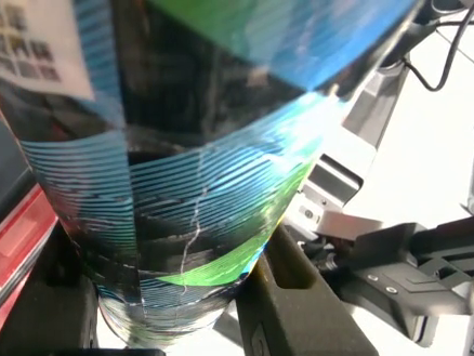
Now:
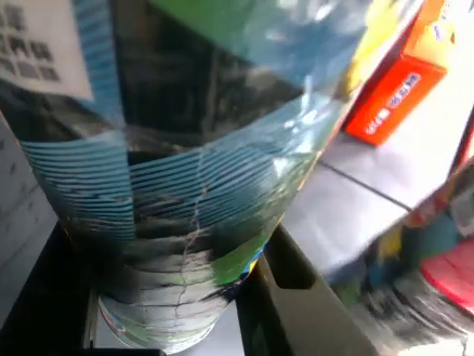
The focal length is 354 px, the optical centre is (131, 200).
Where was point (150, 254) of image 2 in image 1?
on the gripper
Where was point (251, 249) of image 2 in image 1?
on the gripper
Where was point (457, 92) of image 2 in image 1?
out of view
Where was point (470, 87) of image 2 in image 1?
out of view
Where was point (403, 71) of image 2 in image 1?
out of view
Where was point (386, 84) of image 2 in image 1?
out of view
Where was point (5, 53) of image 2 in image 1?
on the gripper
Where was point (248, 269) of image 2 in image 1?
on the gripper
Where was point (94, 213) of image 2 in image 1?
on the gripper
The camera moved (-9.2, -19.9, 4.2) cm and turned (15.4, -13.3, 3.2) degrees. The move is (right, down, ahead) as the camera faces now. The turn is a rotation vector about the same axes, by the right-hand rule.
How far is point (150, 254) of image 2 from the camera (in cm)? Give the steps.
In image 1: it moves with the camera, so can't triangulate
Estimated depth ~ 6.7 cm
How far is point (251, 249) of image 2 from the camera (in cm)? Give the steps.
In image 1: it moves with the camera, so can't triangulate
Estimated depth ~ 7.3 cm
